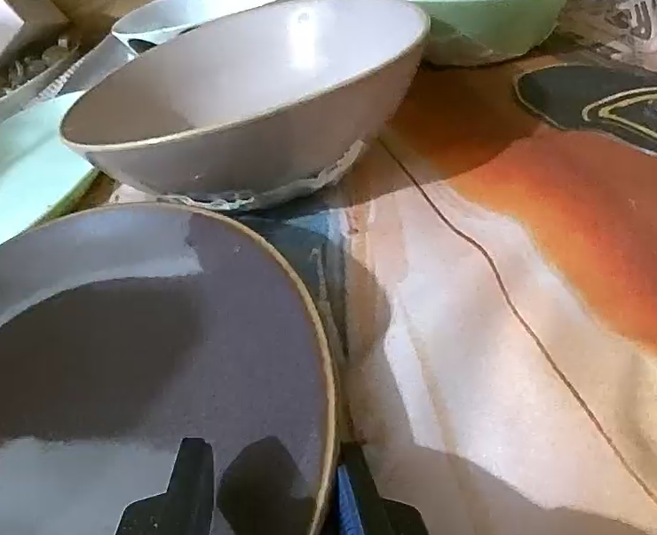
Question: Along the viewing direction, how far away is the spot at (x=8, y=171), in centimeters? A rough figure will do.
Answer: 32 centimeters

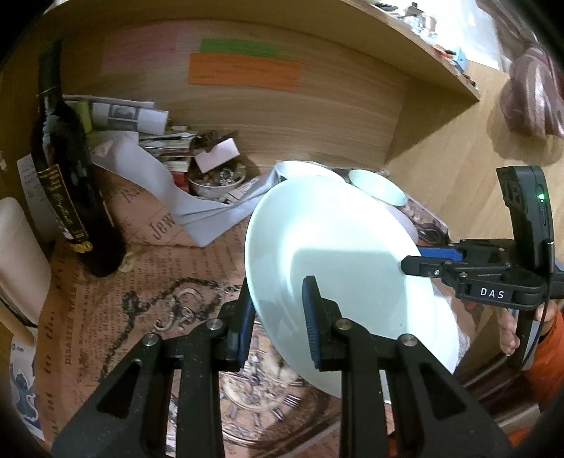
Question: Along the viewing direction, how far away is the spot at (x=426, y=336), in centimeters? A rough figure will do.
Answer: 13 centimeters

